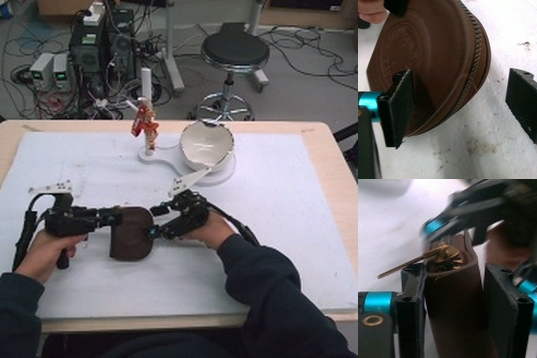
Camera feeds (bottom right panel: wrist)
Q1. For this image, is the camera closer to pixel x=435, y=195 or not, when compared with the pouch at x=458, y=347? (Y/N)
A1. N.

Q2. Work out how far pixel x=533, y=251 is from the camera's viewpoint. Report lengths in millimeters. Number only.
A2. 180

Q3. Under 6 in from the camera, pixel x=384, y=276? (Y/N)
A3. N.

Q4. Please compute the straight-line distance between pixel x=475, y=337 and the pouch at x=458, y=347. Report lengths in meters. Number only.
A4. 0.009

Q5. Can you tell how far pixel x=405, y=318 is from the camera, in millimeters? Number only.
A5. 80

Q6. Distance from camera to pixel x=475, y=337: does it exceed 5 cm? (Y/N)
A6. Y.

